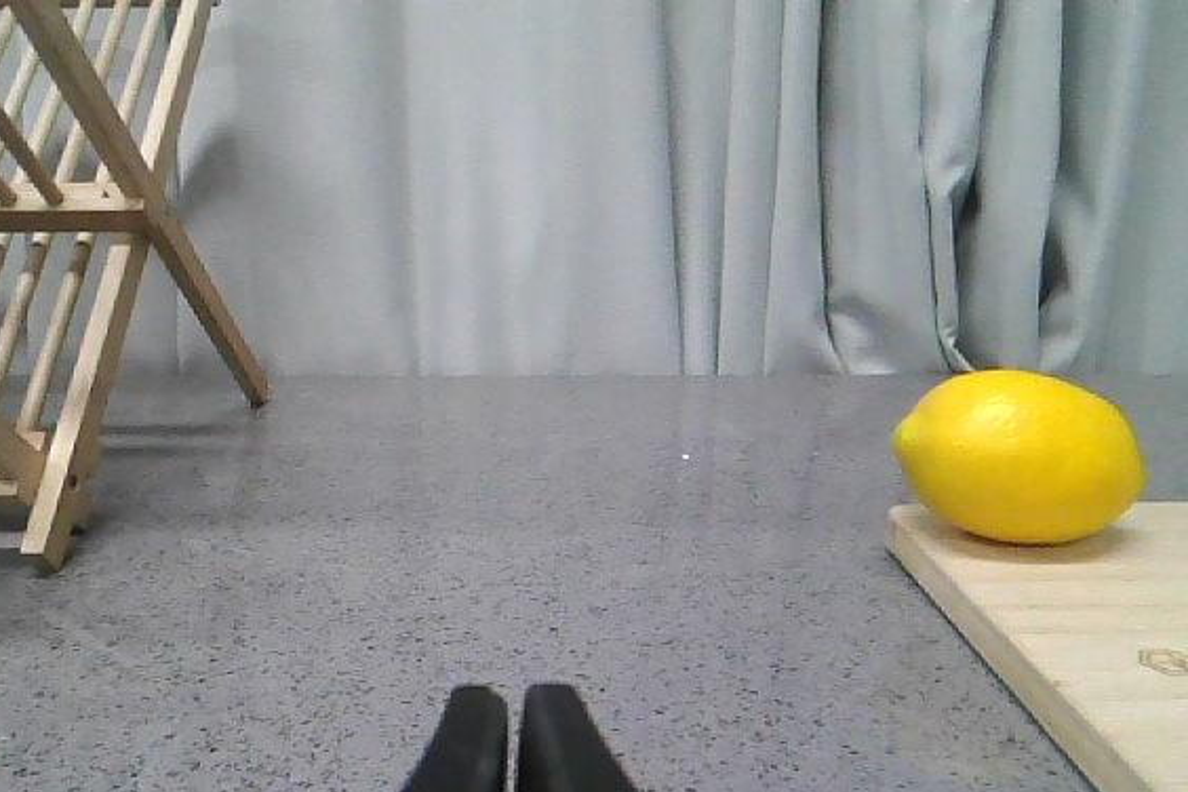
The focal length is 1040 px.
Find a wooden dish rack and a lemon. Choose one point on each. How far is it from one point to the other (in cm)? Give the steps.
Wooden dish rack: pixel (11, 127), depth: about 48.3 cm
Lemon: pixel (1016, 453), depth: about 36.7 cm
Difference across the image: about 43.5 cm
Depth difference = 48.3 - 36.7 = 11.6 cm
Straight-line distance = sqrt(difference across the image^2 + depth difference^2) = sqrt(43.5^2 + 11.6^2) = 45.0 cm
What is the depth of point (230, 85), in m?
0.71
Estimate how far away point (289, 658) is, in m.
0.36
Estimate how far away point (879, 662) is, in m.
0.35
